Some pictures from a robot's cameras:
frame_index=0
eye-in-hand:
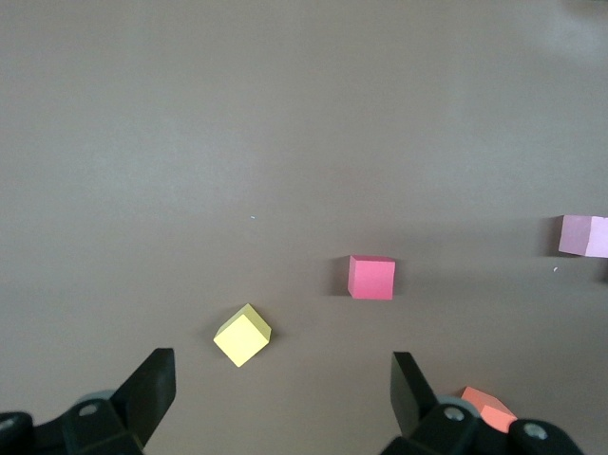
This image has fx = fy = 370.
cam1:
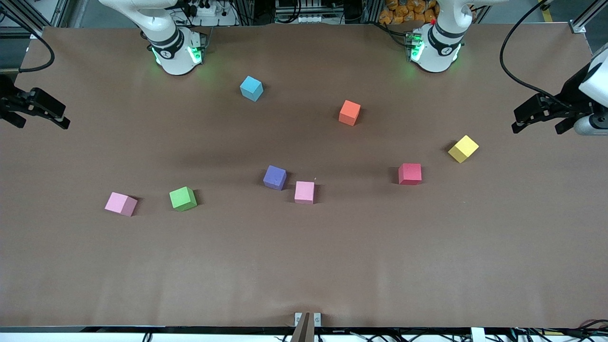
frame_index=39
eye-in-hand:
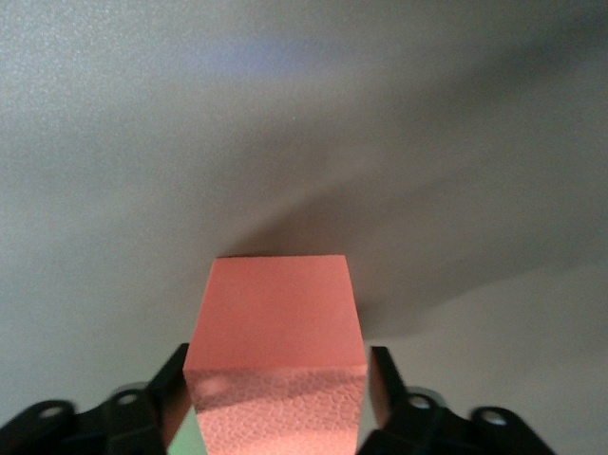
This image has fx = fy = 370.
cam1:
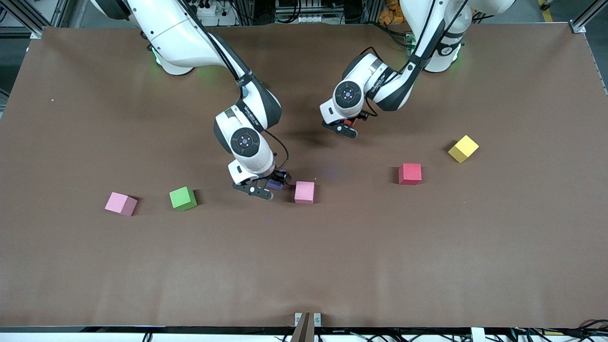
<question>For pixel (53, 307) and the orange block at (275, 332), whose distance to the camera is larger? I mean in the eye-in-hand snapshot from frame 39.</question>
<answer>pixel (53, 307)</answer>
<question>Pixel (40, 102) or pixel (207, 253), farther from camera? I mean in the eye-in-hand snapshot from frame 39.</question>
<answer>pixel (207, 253)</answer>
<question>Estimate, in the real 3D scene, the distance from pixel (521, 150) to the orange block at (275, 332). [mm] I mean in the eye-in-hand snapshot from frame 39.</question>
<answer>114 mm</answer>
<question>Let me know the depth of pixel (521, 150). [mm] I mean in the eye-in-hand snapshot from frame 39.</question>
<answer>139 mm</answer>
